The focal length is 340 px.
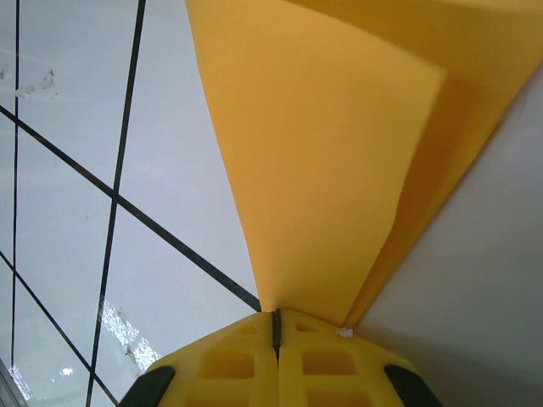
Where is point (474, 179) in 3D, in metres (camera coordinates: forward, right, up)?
(0.064, 0.039, 0.005)

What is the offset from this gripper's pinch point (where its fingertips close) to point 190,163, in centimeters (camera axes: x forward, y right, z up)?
(1.5, -2.8, 4.8)

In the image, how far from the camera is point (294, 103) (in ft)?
0.27

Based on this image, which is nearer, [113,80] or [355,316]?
[355,316]

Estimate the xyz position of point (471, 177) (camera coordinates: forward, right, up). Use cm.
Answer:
(6.4, 3.8, 0.6)

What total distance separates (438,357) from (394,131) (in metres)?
0.05

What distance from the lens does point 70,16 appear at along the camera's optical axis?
136 mm

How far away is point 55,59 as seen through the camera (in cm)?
14.9

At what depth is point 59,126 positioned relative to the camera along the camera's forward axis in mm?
155

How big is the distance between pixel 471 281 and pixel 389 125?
35mm

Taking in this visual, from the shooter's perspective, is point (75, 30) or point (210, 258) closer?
point (210, 258)

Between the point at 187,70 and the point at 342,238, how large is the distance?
0.07 metres

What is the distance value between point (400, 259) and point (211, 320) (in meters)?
0.07

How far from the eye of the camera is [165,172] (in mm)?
115

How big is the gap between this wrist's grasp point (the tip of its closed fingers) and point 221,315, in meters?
0.02

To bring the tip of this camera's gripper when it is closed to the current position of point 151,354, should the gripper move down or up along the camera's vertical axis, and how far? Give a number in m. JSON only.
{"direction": "down", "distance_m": 0.026}

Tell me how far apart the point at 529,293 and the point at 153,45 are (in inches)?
4.79

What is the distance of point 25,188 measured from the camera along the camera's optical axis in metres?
0.19

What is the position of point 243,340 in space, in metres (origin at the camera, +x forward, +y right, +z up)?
(0.073, -0.006, -0.029)

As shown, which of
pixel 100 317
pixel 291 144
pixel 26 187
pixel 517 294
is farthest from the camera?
pixel 26 187

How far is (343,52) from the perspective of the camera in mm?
72

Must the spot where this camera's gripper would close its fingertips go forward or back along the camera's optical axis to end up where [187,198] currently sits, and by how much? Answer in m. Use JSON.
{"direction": "forward", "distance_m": 0.018}

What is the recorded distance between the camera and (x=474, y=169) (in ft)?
0.21

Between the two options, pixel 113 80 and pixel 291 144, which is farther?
pixel 113 80

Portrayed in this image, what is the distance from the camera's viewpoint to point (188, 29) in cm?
10.0

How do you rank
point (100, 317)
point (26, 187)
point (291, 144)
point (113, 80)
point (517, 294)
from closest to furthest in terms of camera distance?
point (517, 294) < point (291, 144) < point (113, 80) < point (100, 317) < point (26, 187)

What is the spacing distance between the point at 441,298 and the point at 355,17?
0.201 ft
